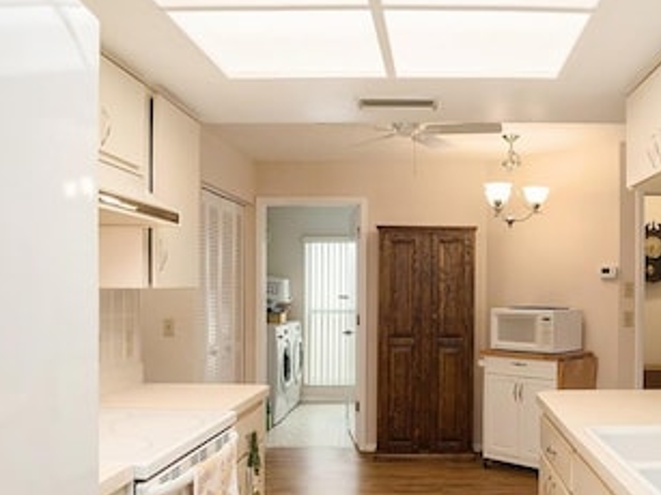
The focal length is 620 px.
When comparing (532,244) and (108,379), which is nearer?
(108,379)

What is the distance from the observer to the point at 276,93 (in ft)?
8.79

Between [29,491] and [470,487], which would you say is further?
[470,487]

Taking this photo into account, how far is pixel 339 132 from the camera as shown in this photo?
427cm

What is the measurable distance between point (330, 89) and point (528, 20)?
0.90 metres

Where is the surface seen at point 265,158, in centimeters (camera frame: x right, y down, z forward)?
(-47, -69, 520)

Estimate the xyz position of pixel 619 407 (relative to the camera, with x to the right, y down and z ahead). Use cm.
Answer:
(102, 57, 202)

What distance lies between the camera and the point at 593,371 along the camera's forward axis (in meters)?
4.18

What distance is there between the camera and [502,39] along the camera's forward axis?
2089 mm

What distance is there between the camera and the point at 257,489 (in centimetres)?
259

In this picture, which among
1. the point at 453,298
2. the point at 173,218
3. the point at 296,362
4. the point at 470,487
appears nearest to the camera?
the point at 173,218

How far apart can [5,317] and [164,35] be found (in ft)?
5.00

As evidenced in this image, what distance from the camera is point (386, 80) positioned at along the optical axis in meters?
2.45

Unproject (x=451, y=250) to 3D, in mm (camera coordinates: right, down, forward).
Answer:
(937, 28, 4673)

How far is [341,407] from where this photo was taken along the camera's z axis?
23.2ft

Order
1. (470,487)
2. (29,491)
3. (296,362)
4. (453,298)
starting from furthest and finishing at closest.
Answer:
(296,362) > (453,298) > (470,487) > (29,491)

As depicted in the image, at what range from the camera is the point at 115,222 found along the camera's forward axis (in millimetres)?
2547

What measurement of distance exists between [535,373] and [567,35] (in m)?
2.79

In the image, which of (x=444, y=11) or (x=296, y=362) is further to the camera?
(x=296, y=362)

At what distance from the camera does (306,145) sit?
467 cm

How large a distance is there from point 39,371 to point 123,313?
6.75 feet

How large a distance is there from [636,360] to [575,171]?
1.60 meters

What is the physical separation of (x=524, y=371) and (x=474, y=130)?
1.85 metres
